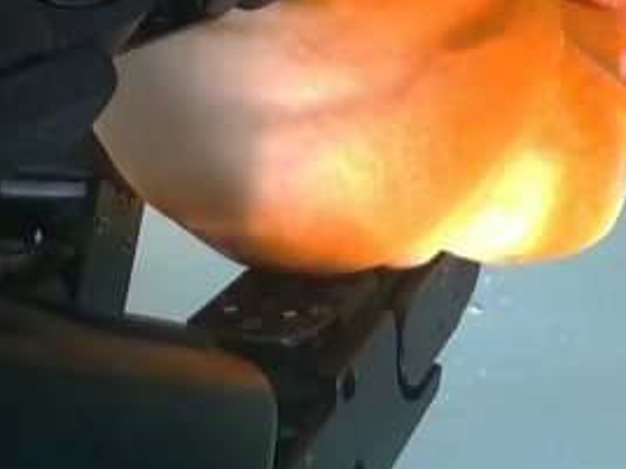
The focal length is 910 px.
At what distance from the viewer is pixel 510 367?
0.671 feet

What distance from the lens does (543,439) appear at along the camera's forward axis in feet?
0.652

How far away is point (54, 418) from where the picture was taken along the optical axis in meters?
0.063

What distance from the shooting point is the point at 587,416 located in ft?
0.645

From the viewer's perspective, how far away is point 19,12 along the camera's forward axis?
2.87 inches

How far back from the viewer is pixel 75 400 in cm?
6.4

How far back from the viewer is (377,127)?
10.3 cm

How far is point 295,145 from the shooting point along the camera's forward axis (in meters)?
0.102

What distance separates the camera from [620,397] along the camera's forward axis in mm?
195
